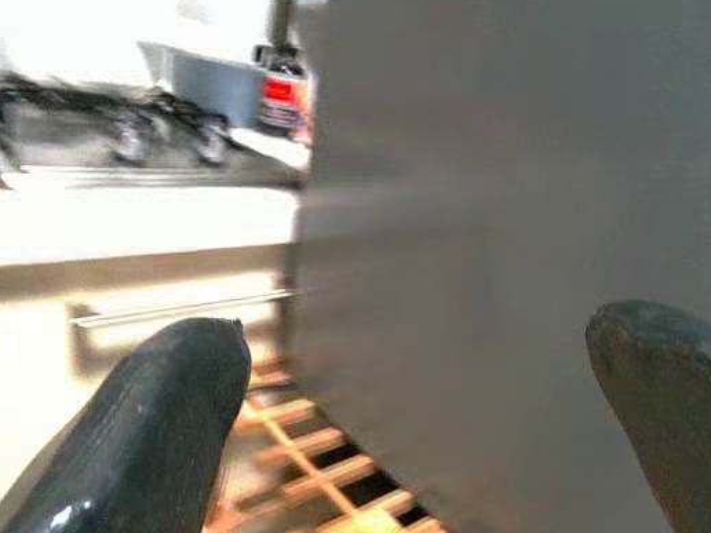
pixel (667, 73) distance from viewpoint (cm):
24.5
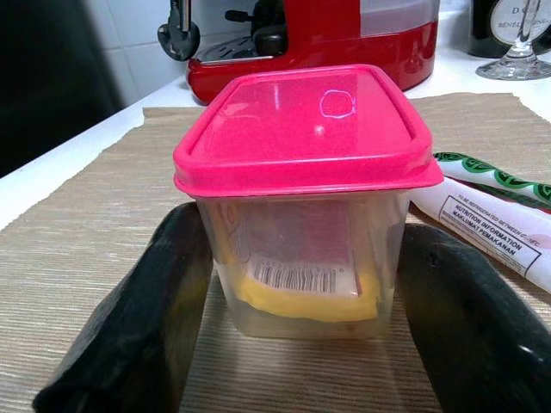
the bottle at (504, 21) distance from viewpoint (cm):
35.1
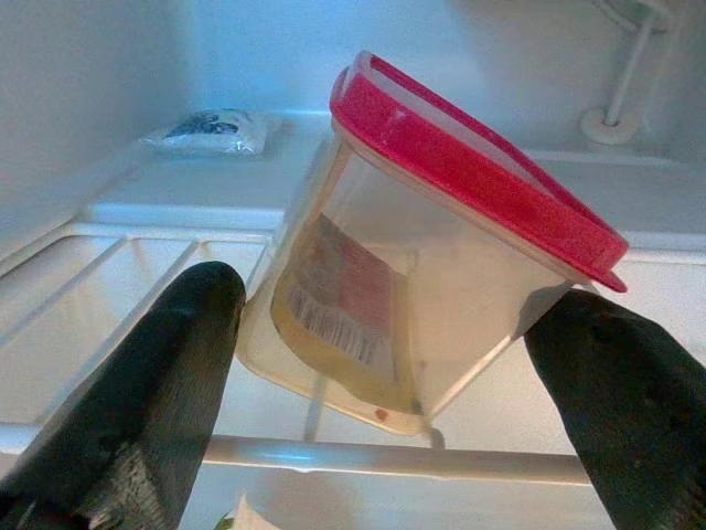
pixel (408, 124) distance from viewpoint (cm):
7.5
